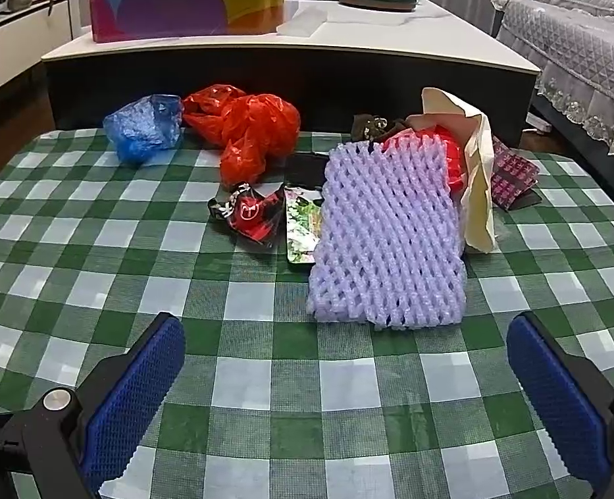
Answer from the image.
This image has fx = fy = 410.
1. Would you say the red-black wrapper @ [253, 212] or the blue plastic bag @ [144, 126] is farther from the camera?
the blue plastic bag
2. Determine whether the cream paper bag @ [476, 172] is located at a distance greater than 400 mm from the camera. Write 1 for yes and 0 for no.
0
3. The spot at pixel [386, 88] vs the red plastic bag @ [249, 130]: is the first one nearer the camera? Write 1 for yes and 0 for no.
0
